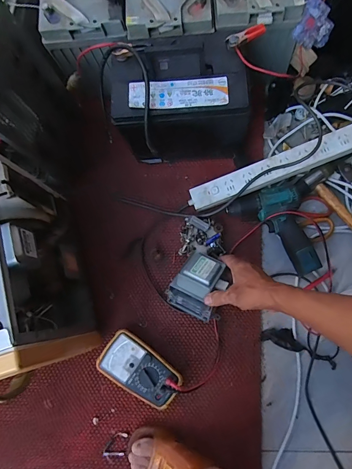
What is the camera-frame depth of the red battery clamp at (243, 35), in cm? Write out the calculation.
Edge pixels: (226, 43), (265, 27)
Actual size parallel to the image plane ≈ 7.9 cm
Size in the image = sqrt((265 - 226)^2 + (43 - 27)^2) = 42 px
Focal length ≈ 330 px
Distance = focal length * actual size / size in the image = 330 * 7.9 / 42 = 62.1 cm
